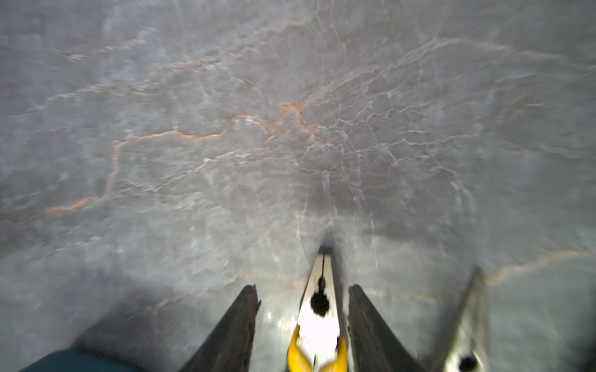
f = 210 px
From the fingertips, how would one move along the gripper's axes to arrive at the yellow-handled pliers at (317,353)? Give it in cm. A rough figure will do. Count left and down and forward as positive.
(-1, +4, +0)
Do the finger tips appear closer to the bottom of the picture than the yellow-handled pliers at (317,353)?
no
